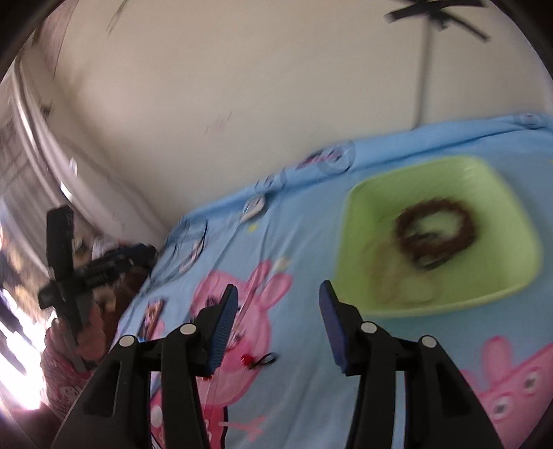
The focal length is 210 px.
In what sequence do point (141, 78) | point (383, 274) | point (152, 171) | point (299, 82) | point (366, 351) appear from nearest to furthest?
1. point (366, 351)
2. point (383, 274)
3. point (299, 82)
4. point (141, 78)
5. point (152, 171)

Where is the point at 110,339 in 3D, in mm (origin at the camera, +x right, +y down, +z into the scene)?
(-674, 412, 577)

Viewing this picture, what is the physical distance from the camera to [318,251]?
27.4 centimetres

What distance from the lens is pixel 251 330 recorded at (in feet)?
0.786

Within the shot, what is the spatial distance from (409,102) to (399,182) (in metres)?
0.189

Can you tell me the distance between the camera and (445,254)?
0.145 metres

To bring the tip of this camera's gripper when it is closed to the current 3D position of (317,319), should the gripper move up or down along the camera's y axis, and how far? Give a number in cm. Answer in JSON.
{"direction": "down", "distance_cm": 4.9}

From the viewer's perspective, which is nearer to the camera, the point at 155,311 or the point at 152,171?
the point at 155,311

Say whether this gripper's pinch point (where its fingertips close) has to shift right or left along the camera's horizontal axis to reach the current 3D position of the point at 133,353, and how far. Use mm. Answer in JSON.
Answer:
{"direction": "left", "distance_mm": 52}

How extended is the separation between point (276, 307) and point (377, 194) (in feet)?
0.598

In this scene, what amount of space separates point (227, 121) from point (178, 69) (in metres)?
0.182

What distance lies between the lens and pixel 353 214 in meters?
0.220

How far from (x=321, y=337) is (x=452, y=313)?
0.408 ft

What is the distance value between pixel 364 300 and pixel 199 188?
568 mm

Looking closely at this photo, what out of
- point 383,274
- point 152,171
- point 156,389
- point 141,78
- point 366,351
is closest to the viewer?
point 366,351

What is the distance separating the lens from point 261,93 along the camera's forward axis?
1.119ft

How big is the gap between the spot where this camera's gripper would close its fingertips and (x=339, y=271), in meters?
0.060

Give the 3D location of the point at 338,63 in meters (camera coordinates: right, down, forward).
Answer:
(0.100, -0.288, 0.255)

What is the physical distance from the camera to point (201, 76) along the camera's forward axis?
334mm

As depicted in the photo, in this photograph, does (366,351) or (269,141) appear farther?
(269,141)

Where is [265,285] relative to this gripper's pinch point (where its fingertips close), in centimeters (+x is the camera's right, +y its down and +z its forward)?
(-1.8, 3.1, 15.5)

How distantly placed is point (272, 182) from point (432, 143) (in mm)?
329

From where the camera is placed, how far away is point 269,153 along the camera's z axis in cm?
44.3

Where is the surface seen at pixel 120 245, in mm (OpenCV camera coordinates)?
(-683, 40, 740)

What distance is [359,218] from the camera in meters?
0.226

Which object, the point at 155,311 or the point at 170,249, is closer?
the point at 155,311

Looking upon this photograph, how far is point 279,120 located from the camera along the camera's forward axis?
37.5 cm
